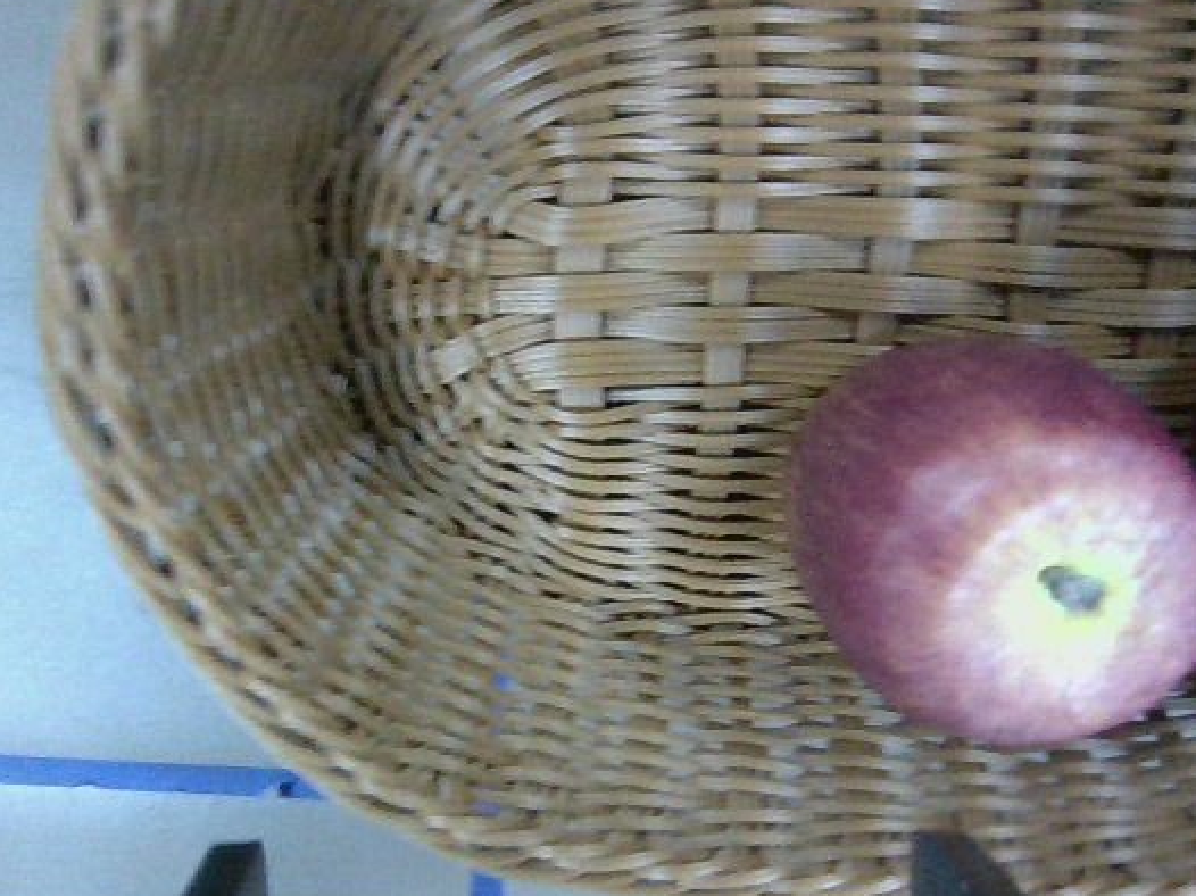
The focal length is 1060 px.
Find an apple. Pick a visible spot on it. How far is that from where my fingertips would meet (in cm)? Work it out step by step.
Where the fingertips would meet: at (582, 860), depth ~ 16.0 cm
Apple: at (1008, 537), depth ~ 18.2 cm
Ahead = object depth - fingertip depth = 18.2 - 16.0 = 2.2 cm
Right of the fingertips ~ 7.5 cm
Down from the fingertips ~ -4.8 cm
Distance = sqrt(ahead**2 + right**2 + down**2) = sqrt(2.2**2 + 7.5**2 + (-4.8)**2) = 9.2 cm
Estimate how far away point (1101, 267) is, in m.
0.23
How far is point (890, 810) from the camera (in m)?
0.24
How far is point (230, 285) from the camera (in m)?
0.21
